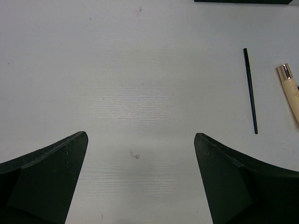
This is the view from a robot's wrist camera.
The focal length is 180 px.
How far is it, along the gripper's heading, from the fingertips to the black pencil located at column 250, row 91, in cm? Answer in JSON.
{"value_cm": 16.7}
hmm, the black pencil located at column 250, row 91... left of my hand or right? Answer in JSON.
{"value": "right"}
